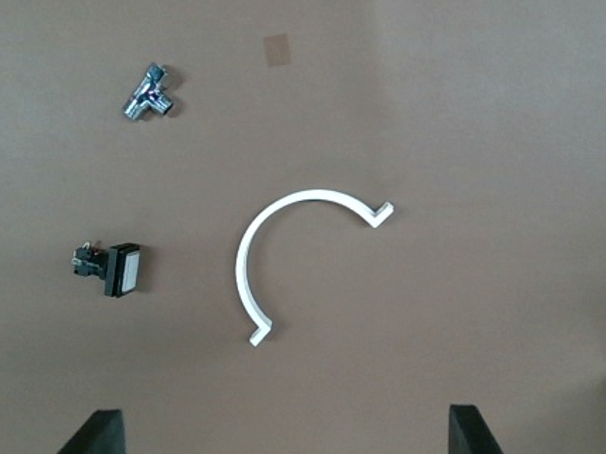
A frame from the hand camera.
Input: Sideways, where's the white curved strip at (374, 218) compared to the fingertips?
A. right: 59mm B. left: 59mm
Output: A
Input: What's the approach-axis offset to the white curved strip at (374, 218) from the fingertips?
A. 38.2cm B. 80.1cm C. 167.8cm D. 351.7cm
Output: A
